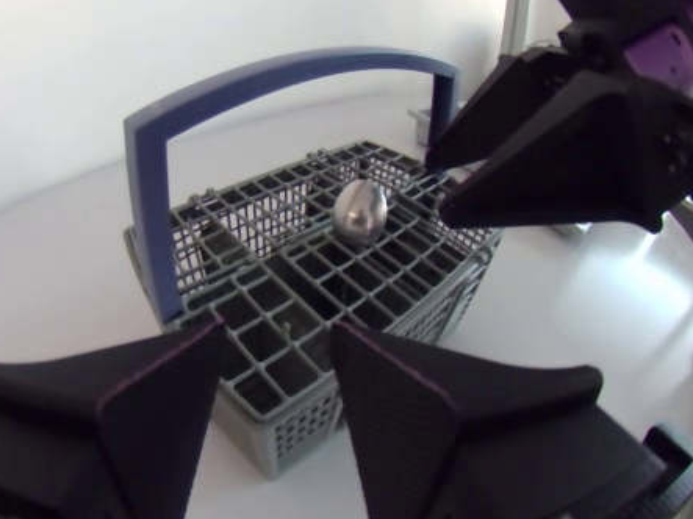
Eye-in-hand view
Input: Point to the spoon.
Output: (357,208)
